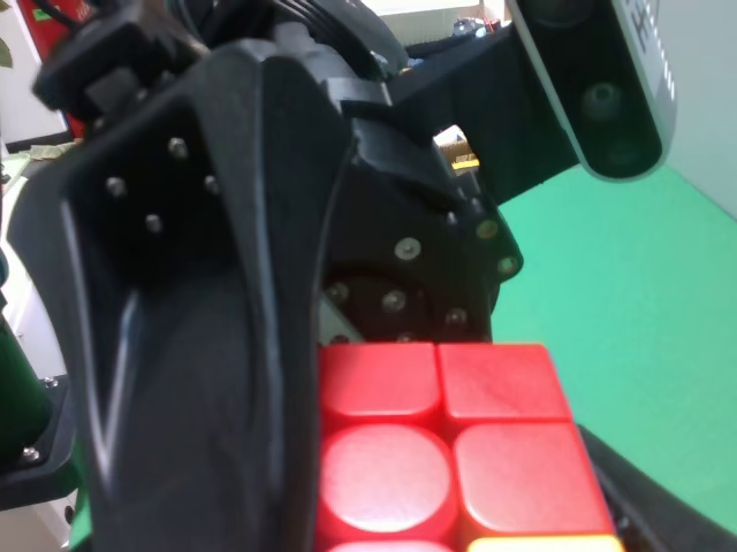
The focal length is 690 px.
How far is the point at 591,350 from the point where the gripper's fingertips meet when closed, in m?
0.457

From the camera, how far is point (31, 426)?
0.480 metres

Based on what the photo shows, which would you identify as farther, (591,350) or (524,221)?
(524,221)

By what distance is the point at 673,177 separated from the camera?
2.441 feet

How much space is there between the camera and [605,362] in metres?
0.532

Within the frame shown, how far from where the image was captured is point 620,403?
0.497m

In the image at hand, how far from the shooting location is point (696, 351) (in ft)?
1.759

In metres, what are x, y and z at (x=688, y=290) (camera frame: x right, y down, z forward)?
(0.274, 0.007, 0.595)

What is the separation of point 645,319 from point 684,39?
414 millimetres

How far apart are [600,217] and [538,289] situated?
0.449ft

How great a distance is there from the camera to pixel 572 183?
29.70 inches

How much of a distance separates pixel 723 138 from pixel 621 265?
0.222 metres

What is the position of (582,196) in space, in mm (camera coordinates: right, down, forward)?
(228, -90, 733)

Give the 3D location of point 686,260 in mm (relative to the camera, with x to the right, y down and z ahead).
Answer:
(289, -19, 629)

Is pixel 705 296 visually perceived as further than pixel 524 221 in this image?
No

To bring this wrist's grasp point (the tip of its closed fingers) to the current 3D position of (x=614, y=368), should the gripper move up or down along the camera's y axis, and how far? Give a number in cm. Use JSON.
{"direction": "down", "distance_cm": 3.5}

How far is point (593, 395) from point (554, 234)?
8.63 inches

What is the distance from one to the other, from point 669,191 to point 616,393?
12.22 inches

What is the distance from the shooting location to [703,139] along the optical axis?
2.502 feet

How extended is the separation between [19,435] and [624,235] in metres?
0.540

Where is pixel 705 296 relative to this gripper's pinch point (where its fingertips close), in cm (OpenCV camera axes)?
(28.0, -1.9, 46.8)

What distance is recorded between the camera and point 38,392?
1.621 ft

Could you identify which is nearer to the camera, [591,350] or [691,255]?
[591,350]

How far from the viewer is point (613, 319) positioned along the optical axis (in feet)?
1.879
